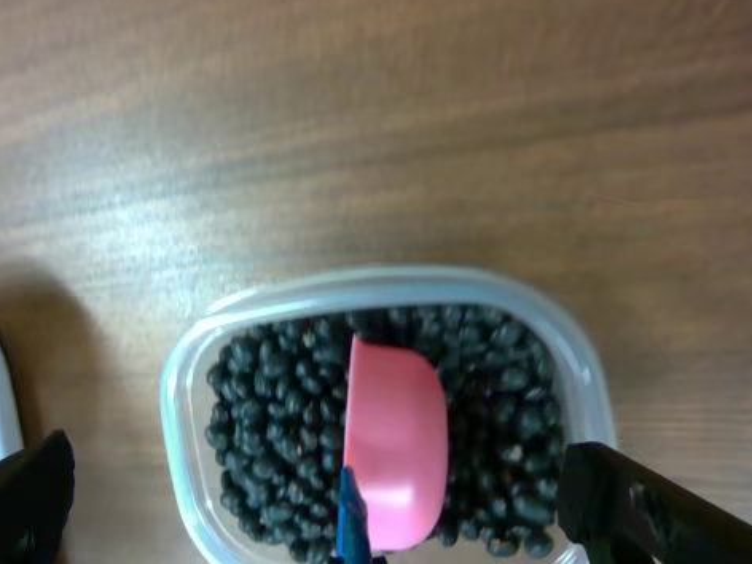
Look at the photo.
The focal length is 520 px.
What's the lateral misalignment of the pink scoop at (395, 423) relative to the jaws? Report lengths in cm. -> Maybe 2.2 cm to the right.
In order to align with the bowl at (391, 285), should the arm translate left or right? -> Pretty sure it's right.
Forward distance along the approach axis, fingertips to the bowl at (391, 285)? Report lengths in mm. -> Around 81 mm forward.
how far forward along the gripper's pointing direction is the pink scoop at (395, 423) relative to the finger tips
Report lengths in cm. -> 5.3 cm forward.
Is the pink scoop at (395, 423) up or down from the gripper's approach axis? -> Go down.
